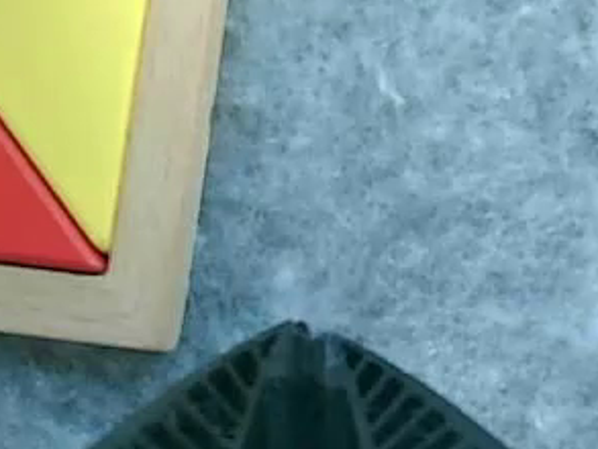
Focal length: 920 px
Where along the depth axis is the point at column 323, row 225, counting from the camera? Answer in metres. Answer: Its depth is about 0.139 metres.
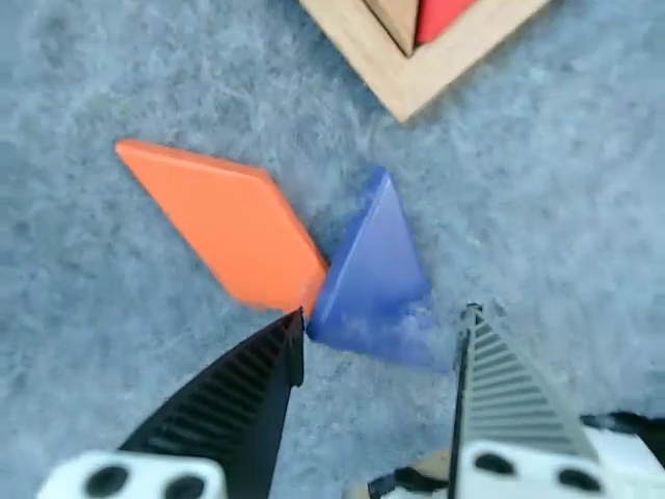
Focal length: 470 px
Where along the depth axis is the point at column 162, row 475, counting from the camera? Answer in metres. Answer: Its depth is about 0.072 metres.
